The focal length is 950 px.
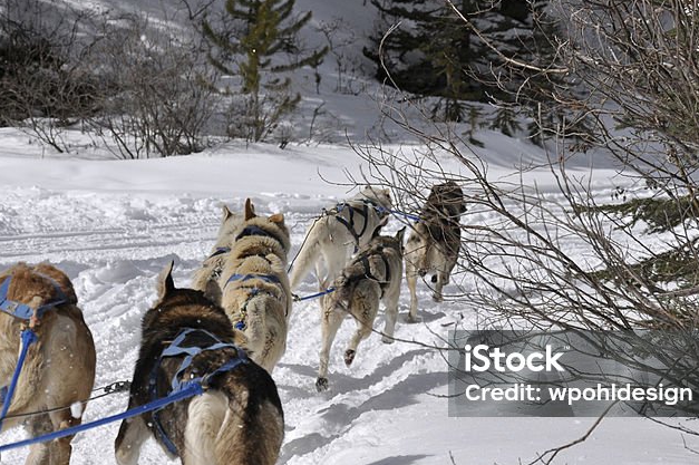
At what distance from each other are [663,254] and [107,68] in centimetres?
1815

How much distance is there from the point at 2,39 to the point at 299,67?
8.13m

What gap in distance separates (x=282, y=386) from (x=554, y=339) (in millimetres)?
2426

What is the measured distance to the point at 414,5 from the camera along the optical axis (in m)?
30.6

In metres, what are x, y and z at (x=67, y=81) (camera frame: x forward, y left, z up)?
(22.07, 6.56, 3.50)

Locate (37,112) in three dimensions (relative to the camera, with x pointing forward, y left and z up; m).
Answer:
(23.10, 7.61, 2.93)

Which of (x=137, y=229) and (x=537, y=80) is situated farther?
(x=137, y=229)

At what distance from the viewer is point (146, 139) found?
20.1m

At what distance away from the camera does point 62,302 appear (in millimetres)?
4368

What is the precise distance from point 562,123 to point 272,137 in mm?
18931

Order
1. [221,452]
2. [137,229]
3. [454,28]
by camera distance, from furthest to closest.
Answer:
[454,28] → [137,229] → [221,452]

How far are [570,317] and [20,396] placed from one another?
8.95ft

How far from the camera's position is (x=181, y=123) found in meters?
19.9

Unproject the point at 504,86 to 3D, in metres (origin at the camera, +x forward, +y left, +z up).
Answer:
(5.04, -0.82, 0.77)

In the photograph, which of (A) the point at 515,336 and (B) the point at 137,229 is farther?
(B) the point at 137,229

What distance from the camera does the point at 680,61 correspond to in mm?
4071

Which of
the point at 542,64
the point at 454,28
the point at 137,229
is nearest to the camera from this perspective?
the point at 542,64

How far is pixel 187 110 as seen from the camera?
65.0 ft

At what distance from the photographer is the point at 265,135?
2255cm

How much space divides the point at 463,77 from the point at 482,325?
2118 cm

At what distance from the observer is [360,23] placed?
110 feet

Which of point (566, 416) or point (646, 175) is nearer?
point (646, 175)

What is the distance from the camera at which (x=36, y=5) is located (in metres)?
27.7
